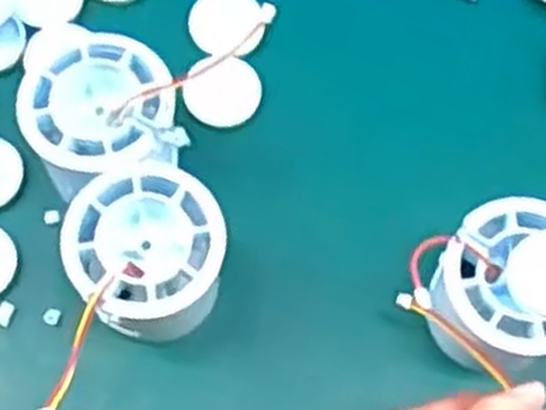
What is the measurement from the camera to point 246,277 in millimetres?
395

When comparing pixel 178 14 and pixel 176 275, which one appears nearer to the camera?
pixel 176 275

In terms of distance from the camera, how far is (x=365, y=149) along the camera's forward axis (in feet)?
1.365

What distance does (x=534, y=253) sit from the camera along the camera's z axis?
1.146 feet

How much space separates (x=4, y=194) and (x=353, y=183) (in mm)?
141

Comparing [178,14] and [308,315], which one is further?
[178,14]

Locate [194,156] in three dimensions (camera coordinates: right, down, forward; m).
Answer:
(-0.032, -0.020, 0.409)

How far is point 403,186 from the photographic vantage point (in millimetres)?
410

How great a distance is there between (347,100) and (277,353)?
0.113m

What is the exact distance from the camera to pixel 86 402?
382 millimetres

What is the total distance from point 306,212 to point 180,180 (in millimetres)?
70

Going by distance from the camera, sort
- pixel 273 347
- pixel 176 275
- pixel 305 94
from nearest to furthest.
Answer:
pixel 176 275 → pixel 273 347 → pixel 305 94

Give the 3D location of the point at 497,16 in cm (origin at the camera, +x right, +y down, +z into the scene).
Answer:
(9.8, -8.2, 43.5)

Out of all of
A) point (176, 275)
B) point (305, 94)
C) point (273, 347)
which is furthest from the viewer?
point (305, 94)

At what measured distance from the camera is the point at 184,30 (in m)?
0.425

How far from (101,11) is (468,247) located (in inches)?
7.44

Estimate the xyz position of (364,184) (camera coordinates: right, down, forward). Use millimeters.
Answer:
(37, -8, 410)

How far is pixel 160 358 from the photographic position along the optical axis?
1.265 feet

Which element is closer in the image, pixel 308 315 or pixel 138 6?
pixel 308 315

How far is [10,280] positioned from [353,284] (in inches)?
5.28

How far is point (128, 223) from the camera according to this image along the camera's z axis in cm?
35.2

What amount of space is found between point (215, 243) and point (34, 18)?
0.472 feet

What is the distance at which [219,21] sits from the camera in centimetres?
42.7
